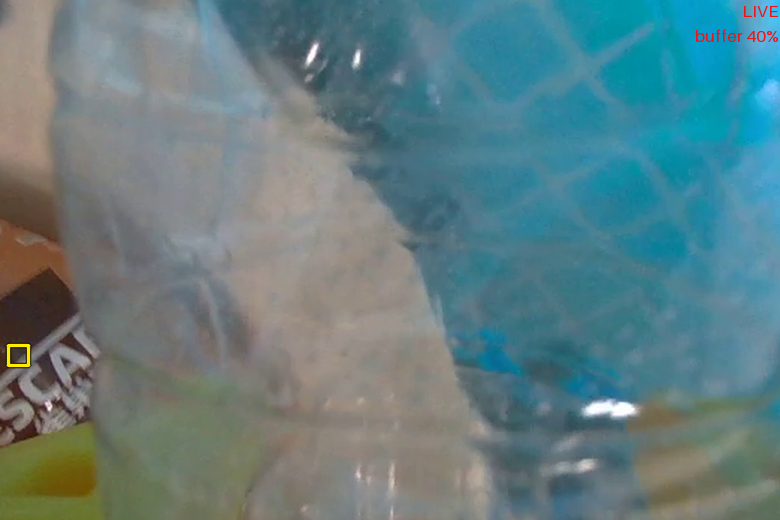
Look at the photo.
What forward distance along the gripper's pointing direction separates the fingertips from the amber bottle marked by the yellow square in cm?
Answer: 4.7 centimeters
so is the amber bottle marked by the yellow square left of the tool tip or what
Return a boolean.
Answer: true
